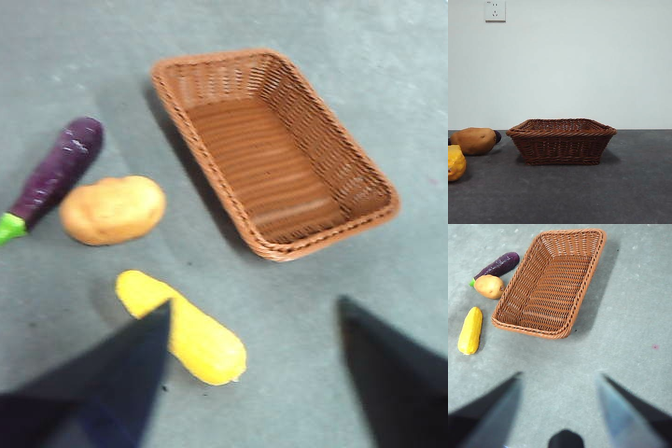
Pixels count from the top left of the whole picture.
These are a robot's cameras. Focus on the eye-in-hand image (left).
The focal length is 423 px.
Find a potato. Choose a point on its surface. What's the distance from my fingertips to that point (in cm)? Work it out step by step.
Where the fingertips would meet: pixel (255, 310), depth: about 13.3 cm
Potato: pixel (111, 210), depth: about 38.1 cm
Ahead = object depth - fingertip depth = 38.1 - 13.3 = 24.8 cm
Right of the fingertips: about -13.0 cm
Down from the fingertips: about -4.0 cm
Straight-line distance = sqrt(ahead^2 + right^2 + down^2) = sqrt(24.8^2 + (-13.0)^2 + (-4.0)^2) = 28.3 cm
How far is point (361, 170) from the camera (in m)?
0.50
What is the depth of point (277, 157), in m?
0.54
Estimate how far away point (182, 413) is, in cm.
35.0
